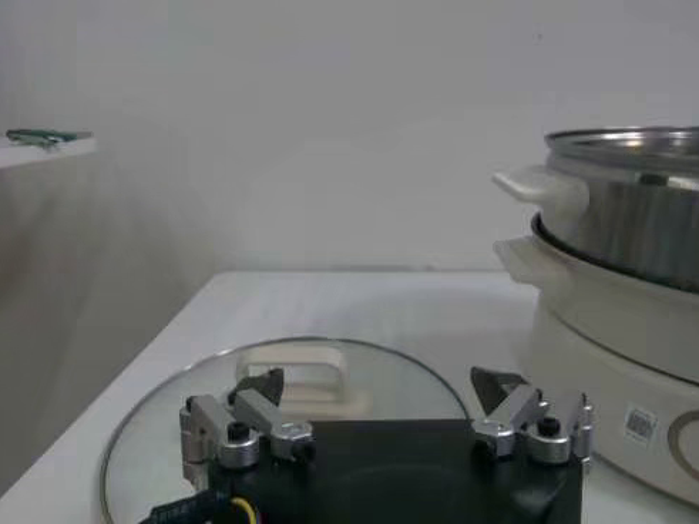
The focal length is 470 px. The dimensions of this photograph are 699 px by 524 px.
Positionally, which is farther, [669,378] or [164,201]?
[164,201]

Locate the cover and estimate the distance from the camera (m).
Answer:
(153, 426), 0.384 m

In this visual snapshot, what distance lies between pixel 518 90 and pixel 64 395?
2.947 ft

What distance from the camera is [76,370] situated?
816 millimetres

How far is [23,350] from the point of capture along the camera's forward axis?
0.809 meters

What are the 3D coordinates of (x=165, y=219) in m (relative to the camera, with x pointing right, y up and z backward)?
(-0.280, 0.064, -0.715)

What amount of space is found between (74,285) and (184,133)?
0.320 metres

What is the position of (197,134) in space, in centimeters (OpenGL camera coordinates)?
(-21.8, 18.2, -67.1)

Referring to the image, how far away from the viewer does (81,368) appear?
2.667 ft

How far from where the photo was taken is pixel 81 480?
1.095ft

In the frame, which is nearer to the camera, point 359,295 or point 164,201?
point 359,295

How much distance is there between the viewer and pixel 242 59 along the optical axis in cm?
63.3

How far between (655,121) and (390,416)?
546 mm

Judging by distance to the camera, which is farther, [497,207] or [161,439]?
[497,207]

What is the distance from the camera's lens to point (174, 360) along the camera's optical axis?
18.99 inches

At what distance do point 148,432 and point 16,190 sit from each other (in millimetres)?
543

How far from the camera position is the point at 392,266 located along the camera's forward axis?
2.343ft

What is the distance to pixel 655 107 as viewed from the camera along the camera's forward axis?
61.6cm
